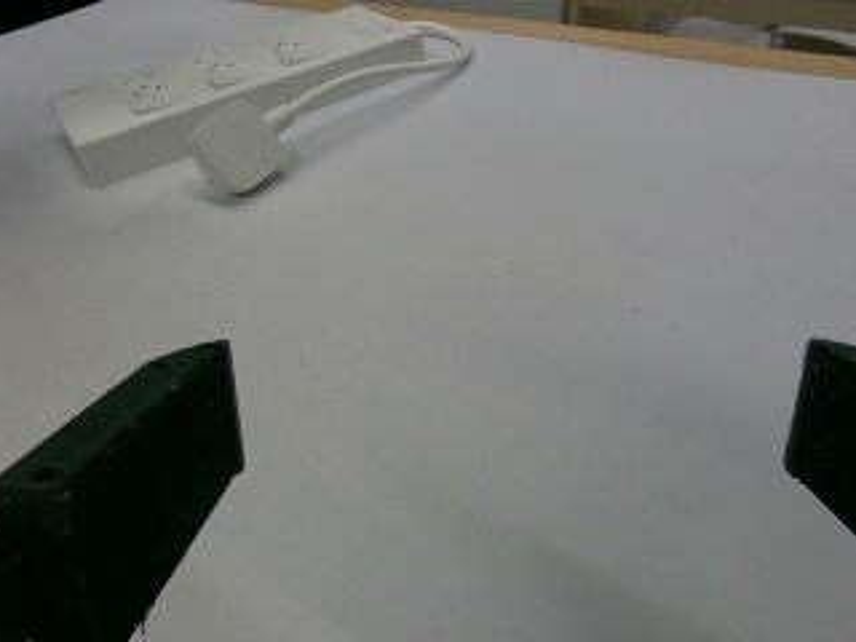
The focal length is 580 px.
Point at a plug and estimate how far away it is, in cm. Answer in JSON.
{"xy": [236, 145], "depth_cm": 27.1}
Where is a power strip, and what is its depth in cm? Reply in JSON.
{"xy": [132, 116], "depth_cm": 30.5}
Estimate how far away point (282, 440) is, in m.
0.177
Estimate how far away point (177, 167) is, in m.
0.311
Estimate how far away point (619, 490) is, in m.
0.156
